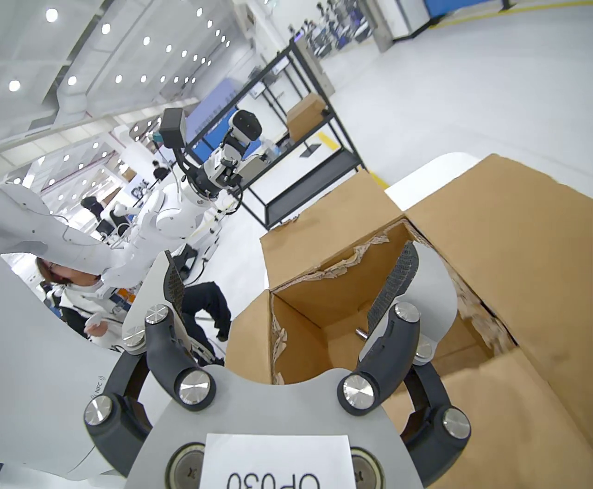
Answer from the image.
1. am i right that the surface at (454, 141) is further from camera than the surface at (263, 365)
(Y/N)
Y
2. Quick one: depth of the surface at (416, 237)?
27.0 cm
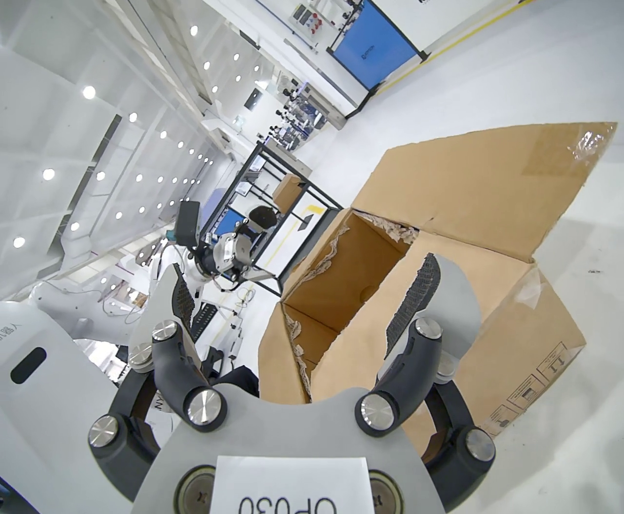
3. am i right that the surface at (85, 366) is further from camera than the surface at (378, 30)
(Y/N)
N
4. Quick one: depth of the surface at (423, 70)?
254.1 cm
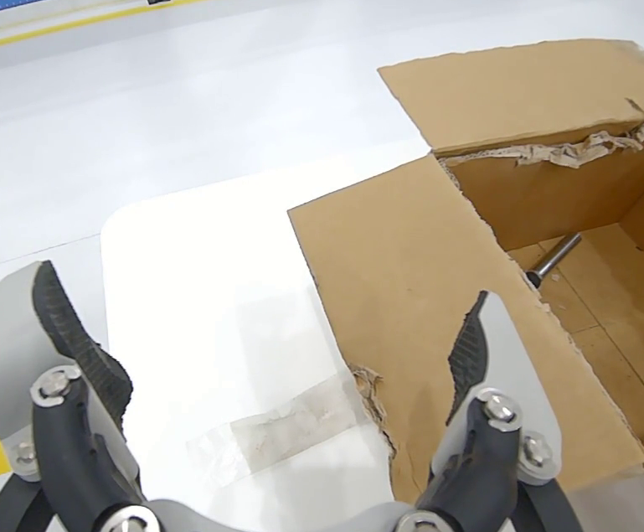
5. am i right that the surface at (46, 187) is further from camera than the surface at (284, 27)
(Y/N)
N
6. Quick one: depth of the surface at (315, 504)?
30.7 cm
